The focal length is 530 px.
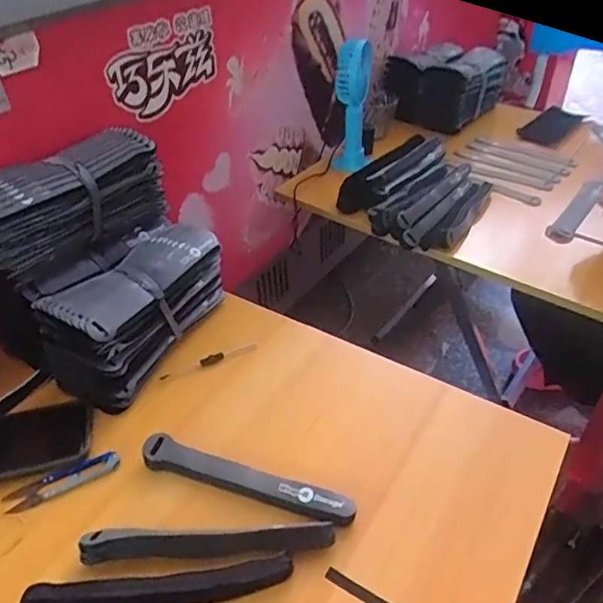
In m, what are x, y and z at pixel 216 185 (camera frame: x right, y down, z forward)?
(-0.137, -0.189, 0.867)

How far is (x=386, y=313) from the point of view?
5.838 ft

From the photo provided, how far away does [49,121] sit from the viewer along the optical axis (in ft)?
2.20

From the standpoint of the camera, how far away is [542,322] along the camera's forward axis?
37.75 inches

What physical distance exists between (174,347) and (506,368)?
963mm

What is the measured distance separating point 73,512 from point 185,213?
473mm

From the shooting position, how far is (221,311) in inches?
25.67

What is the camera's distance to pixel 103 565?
412 millimetres

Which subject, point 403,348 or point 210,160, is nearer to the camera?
point 210,160

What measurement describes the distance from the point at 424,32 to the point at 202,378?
1.00m

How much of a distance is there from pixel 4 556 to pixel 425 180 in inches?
30.05

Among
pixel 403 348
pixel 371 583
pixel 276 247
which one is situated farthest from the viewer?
pixel 403 348

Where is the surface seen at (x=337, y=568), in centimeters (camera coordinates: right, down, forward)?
(2.9, 21.0, 42.0)

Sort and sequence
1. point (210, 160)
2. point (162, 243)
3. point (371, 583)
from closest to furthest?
1. point (371, 583)
2. point (162, 243)
3. point (210, 160)

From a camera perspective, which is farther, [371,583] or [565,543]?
[565,543]

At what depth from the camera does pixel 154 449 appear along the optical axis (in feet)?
1.62

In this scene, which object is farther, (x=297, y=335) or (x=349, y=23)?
(x=349, y=23)

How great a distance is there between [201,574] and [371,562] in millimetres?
133

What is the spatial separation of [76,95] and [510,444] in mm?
633

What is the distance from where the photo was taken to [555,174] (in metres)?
0.98

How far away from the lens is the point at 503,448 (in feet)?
1.66

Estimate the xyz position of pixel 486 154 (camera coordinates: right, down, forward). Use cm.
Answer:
(35.5, -28.3, 102.5)

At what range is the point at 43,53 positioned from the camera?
2.056ft
